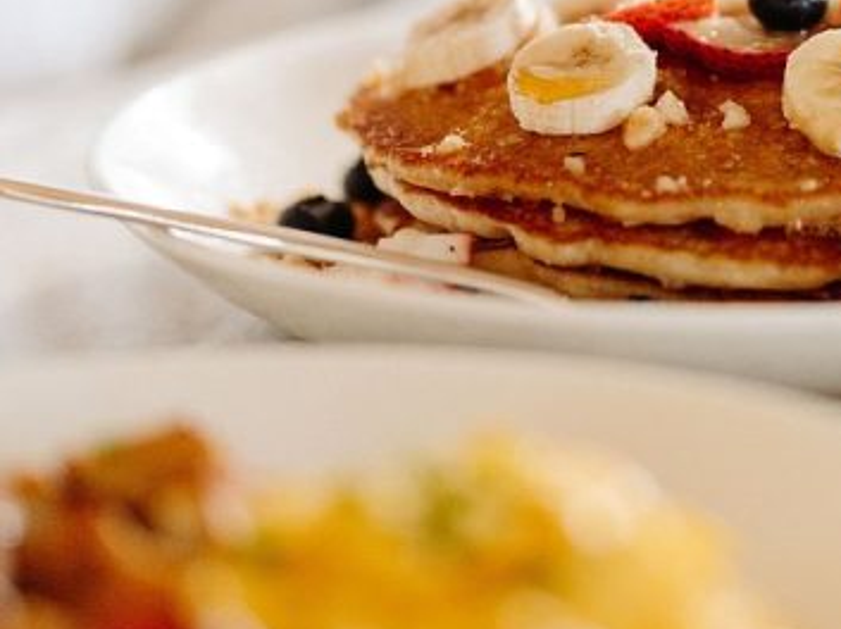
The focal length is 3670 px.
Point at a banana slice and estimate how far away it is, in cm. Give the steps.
Location: (582, 77)
Edges: (511, 98), (653, 58)
Size in the image = sqrt((653 - 511)^2 + (98 - 58)^2) = 148 px
Real size: about 2.5 cm
Distance = focal length * real size / size in the image = 3670 * 2.5 / 148 = 62.0 cm
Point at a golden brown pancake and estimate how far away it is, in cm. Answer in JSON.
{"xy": [768, 156], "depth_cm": 60.7}
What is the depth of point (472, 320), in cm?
55.6
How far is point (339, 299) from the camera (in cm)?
57.1
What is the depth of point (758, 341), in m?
0.550
